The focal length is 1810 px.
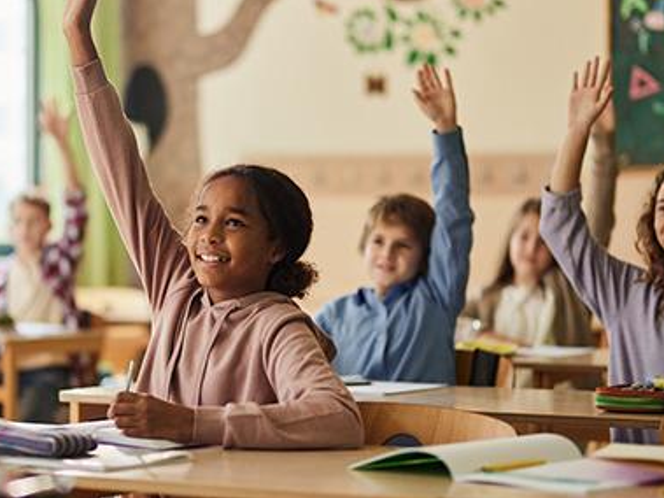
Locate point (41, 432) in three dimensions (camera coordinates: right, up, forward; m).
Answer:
(-0.40, -0.25, 2.46)

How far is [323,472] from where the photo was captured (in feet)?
7.50

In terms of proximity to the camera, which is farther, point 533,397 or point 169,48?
point 169,48

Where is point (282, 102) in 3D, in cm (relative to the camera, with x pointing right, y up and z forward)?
(-22, 66, 815)

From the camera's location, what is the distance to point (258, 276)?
115 inches

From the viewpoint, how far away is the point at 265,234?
2902 millimetres

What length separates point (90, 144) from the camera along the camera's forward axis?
304cm

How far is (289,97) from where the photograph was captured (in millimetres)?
8131

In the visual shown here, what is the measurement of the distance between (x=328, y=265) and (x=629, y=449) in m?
5.77

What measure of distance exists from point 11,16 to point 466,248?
4.52m

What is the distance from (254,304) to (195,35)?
18.5ft

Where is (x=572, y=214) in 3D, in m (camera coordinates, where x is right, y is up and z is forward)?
(0.52, 0.07, 3.97)

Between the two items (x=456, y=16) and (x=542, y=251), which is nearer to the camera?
(x=542, y=251)

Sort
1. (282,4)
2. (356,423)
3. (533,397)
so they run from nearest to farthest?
(356,423) → (533,397) → (282,4)

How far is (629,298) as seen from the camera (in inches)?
156

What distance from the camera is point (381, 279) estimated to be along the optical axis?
4447 millimetres

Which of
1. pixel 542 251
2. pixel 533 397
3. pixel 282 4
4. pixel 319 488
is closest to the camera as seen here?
pixel 319 488

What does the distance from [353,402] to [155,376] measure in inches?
16.9

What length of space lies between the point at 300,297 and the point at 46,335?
2874 millimetres

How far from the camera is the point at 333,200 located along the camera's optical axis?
8.02 metres

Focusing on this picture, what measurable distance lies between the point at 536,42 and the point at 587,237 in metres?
3.73

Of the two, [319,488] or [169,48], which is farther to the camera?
[169,48]

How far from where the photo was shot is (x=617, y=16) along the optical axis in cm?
743
